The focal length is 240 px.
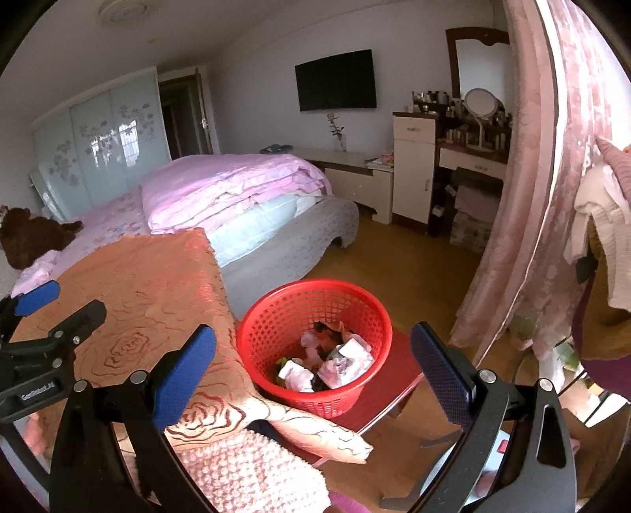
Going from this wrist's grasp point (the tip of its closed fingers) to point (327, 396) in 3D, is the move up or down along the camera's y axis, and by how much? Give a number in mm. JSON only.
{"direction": "down", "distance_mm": 106}

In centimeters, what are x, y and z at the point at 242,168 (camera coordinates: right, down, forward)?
(-32.4, -42.1, 103.0)

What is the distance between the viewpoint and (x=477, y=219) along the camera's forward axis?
3.916ft

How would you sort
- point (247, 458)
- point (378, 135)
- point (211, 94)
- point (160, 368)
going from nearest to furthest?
point (160, 368), point (247, 458), point (378, 135), point (211, 94)

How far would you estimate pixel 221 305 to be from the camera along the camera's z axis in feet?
1.022

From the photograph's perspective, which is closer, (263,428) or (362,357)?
(263,428)

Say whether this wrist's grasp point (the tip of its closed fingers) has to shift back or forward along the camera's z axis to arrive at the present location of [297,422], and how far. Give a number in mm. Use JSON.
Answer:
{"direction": "forward", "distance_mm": 82}

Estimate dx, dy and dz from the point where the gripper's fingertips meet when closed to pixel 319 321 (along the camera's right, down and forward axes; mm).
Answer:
(10, 68, 278)

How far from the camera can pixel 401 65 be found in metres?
1.249

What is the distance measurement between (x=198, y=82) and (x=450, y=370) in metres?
4.583

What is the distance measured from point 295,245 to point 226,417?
939 millimetres

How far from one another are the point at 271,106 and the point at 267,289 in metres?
2.408

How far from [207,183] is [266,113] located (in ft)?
7.367

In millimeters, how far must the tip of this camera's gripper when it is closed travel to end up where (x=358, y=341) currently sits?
203

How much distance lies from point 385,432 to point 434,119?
56.86 inches

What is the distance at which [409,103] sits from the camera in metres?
1.245

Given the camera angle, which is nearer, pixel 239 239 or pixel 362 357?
pixel 362 357

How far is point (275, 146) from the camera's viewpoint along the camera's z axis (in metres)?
2.551

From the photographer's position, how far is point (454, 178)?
53.57 inches

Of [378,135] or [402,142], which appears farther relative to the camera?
[378,135]

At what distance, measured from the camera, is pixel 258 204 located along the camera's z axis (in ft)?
3.328

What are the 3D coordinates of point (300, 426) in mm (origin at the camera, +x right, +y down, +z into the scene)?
(-13, 176, 213)

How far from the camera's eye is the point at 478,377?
6.1cm

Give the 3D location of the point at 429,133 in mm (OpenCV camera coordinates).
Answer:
(645, -705, 1107)

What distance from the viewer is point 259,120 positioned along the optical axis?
273.1cm

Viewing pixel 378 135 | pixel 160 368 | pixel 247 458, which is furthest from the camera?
pixel 378 135

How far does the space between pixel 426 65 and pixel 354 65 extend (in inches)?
23.56
